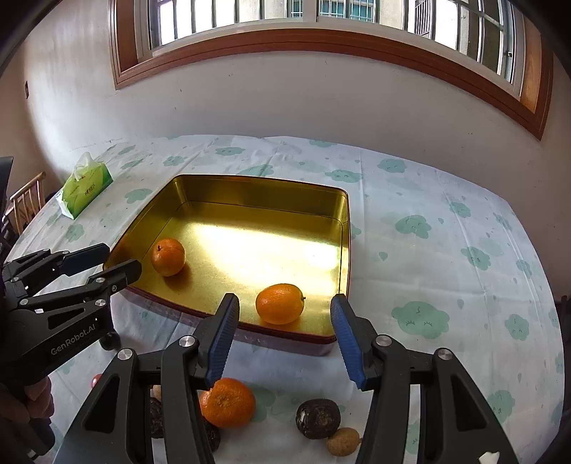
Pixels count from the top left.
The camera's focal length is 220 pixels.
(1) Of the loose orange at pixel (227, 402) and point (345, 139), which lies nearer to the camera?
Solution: the loose orange at pixel (227, 402)
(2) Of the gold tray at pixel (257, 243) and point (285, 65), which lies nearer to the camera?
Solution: the gold tray at pixel (257, 243)
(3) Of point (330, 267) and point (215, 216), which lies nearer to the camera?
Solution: point (330, 267)
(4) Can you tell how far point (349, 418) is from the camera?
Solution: 12.9 cm
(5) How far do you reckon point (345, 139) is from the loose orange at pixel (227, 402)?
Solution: 61.4 cm
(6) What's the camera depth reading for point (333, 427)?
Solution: 11.4 cm
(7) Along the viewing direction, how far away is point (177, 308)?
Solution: 14.9 cm
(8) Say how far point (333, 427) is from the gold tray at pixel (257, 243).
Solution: 20.6 cm
